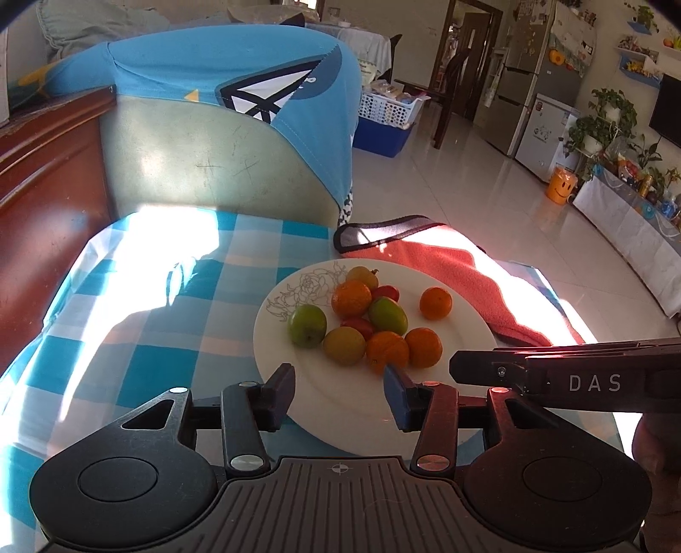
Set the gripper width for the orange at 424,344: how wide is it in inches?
1.0
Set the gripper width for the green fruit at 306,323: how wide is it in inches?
1.1
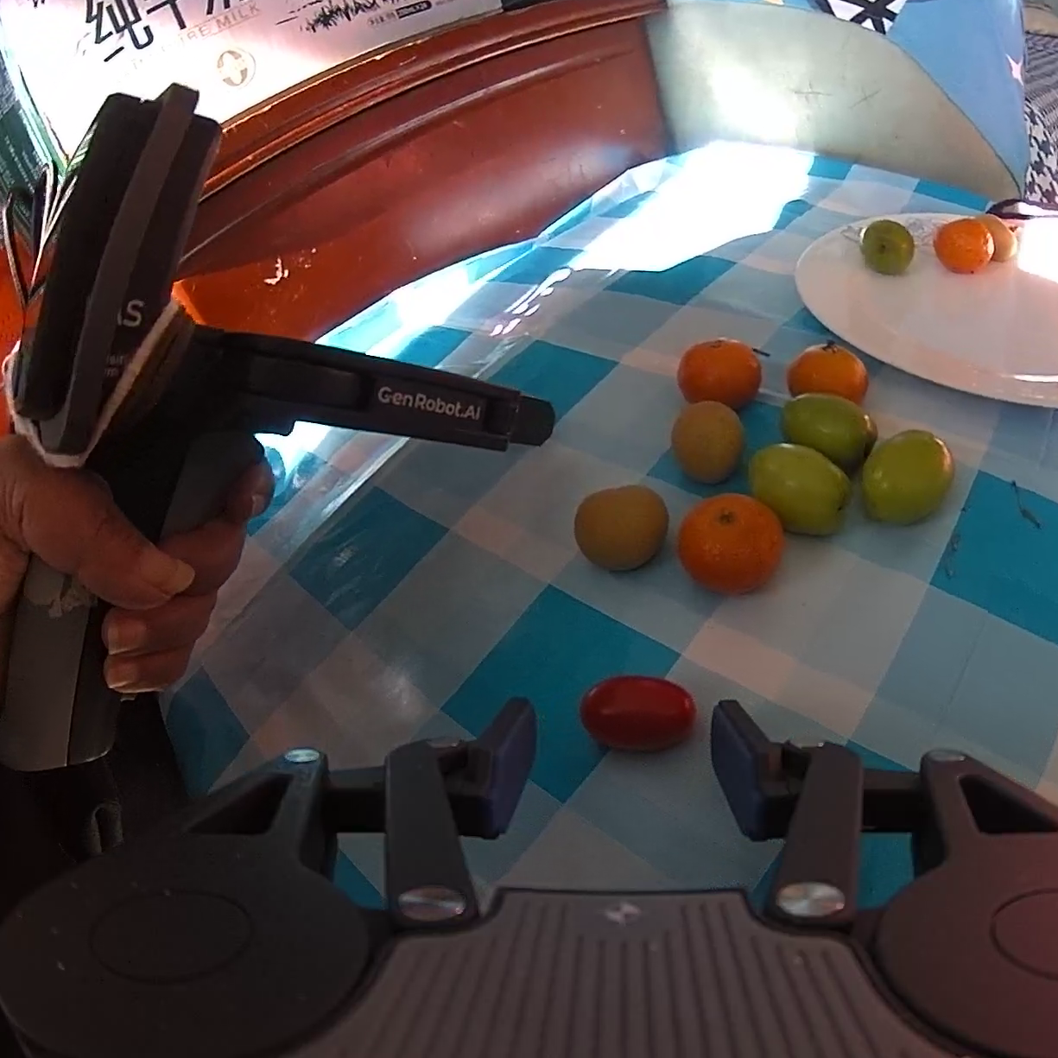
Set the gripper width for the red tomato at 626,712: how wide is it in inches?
0.8
